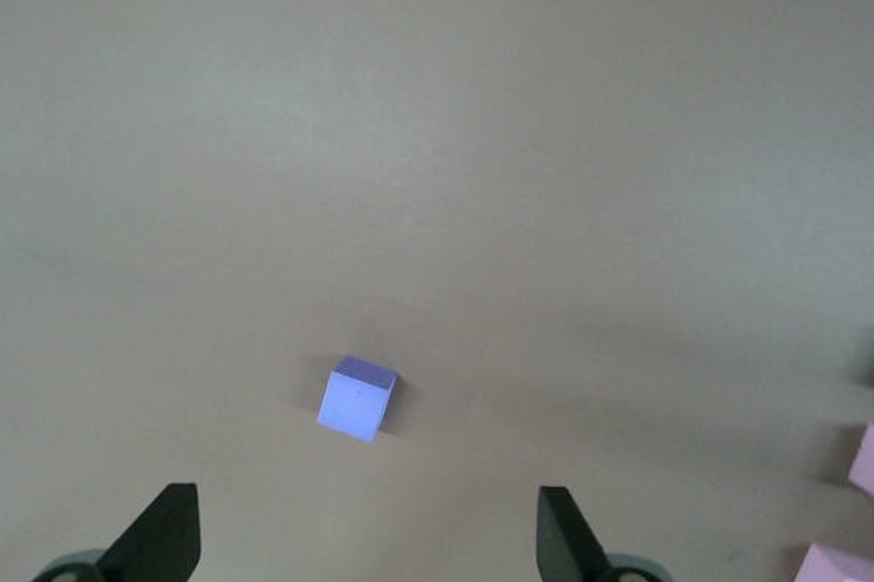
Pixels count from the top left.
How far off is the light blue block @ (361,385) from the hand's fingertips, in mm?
Roughly 411 millimeters.
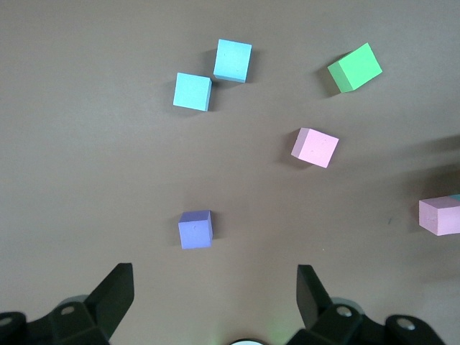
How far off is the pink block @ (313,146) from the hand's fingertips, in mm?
Roughly 414 millimeters.
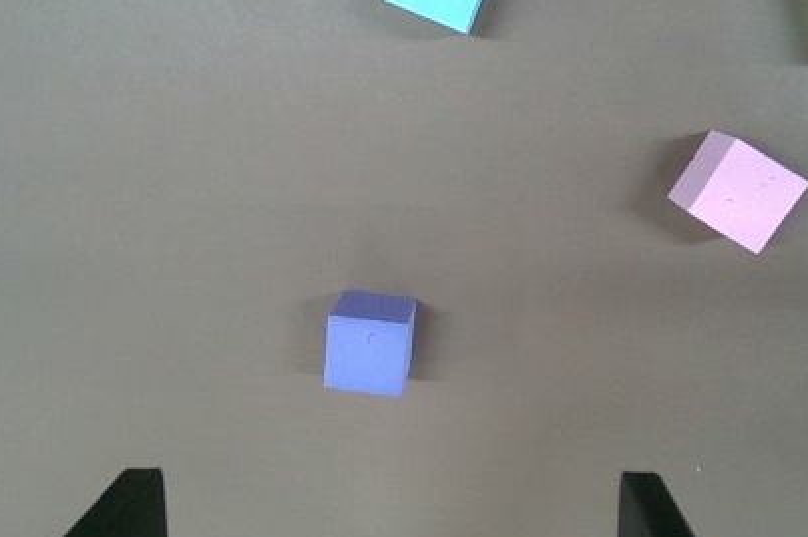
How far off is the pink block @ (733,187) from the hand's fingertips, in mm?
Roughly 431 millimeters.
